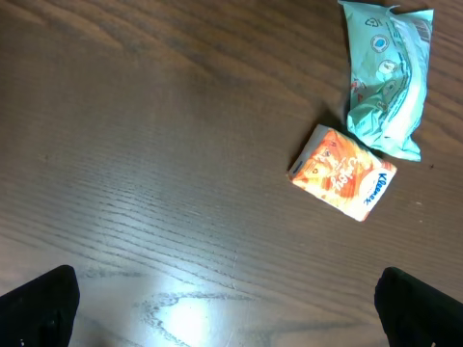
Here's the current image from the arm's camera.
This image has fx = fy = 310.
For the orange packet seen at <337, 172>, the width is 0.051 m.
